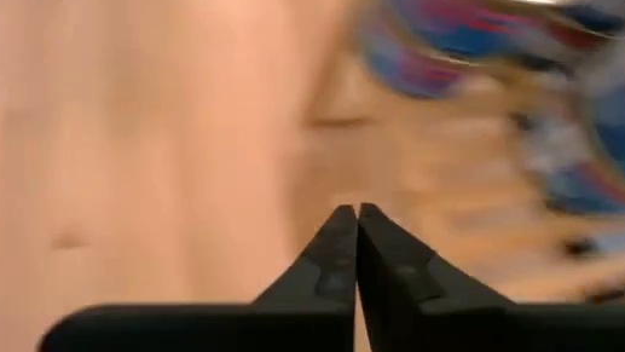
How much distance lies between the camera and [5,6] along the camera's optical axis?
1.225 feet

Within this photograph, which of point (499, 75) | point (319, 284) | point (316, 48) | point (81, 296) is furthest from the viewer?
point (316, 48)

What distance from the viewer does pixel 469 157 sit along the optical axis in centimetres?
22.5

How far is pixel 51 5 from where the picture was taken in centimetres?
38.4

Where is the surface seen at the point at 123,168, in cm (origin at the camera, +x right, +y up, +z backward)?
(-16.8, 0.7, -35.0)

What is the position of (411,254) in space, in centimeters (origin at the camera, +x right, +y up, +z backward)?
(1.9, -1.5, -7.6)

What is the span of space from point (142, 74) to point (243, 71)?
0.10 meters

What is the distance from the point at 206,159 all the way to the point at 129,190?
0.07 metres

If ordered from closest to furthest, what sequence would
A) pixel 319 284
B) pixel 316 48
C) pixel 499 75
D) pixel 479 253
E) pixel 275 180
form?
pixel 319 284 → pixel 479 253 → pixel 499 75 → pixel 275 180 → pixel 316 48

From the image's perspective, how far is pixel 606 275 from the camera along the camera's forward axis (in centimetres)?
22.4

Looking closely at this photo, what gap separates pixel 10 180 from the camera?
1.068ft

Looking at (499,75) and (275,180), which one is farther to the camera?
(275,180)

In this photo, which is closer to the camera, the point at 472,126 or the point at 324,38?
the point at 472,126

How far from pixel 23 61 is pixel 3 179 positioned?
0.12 metres

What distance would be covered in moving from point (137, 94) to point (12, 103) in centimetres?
10.4

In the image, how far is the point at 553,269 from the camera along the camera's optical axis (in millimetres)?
215

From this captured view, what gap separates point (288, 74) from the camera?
420 mm

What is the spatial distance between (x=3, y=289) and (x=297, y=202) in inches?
9.57

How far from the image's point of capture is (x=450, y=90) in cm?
22.2

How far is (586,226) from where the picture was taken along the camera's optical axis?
0.740 feet

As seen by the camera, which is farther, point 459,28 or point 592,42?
point 592,42

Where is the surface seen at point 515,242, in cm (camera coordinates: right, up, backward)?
(11.0, -3.6, -21.3)

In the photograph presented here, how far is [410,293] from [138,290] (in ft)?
1.02
